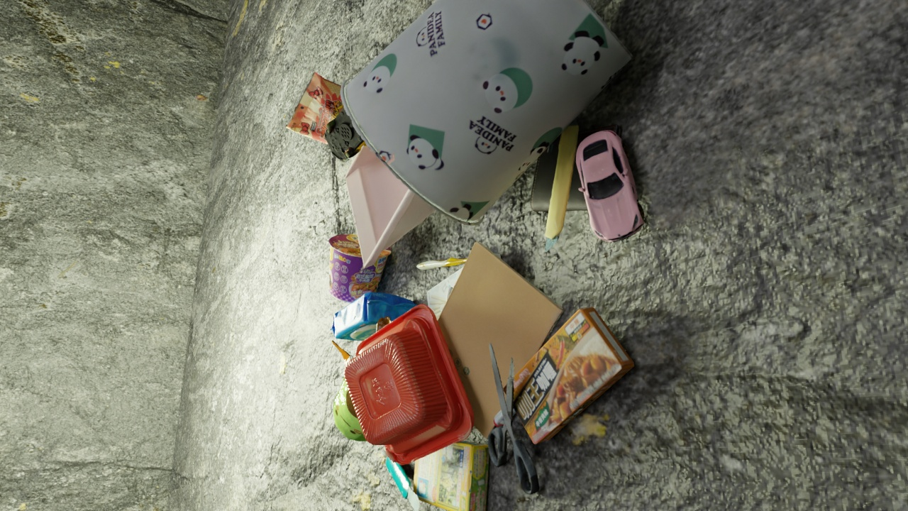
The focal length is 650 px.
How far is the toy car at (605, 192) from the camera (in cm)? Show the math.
Edges: (592, 133), (623, 239)
Physical size parallel to the image plane ≈ 11.5 cm
Apparent size = √((623 - 592)² + (239 - 133)²) = 110 px
Depth = focal length × physical size / apparent size = 650 × 11.5 / 110 = 68.0 cm
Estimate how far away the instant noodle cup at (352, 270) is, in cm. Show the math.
Edges: (351, 234), (351, 302)
Physical size parallel to the image plane ≈ 12.1 cm
Apparent size = 302 - 234 = 68 px
Depth = focal length × physical size / apparent size = 650 × 12.1 / 68 = 115.7 cm
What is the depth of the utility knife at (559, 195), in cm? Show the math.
Edges: (571, 125), (550, 248)
Physical size parallel to the image plane ≈ 14.2 cm
Apparent size = √((571 - 550)² + (248 - 125)²) = 125 px
Depth = focal length × physical size / apparent size = 650 × 14.2 / 125 = 73.8 cm
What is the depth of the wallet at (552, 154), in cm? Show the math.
Edges: (531, 208), (620, 127)
Physical size parallel to the image plane ≈ 14.1 cm
Apparent size = √((620 - 531)² + (208 - 127)²) = 120 px
Depth = focal length × physical size / apparent size = 650 × 14.1 / 120 = 76.4 cm
